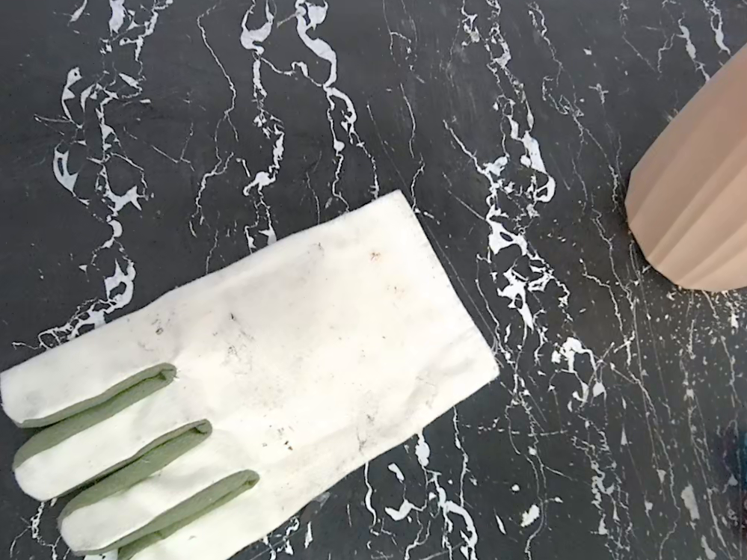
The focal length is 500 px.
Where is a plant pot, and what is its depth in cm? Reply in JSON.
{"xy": [739, 217], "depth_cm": 27.4}
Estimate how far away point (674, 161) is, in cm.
30.6
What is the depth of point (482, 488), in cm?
29.9
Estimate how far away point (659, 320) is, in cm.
34.7
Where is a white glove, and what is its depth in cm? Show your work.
Pixel: (285, 367)
Edges: (50, 498), (455, 296)
Size in the image = sqrt((455 - 50)^2 + (498 - 296)^2) = 453 px
True size: about 24.7 cm
Distance = focal length * true size / size in the image = 500 * 24.7 / 453 = 27.3 cm
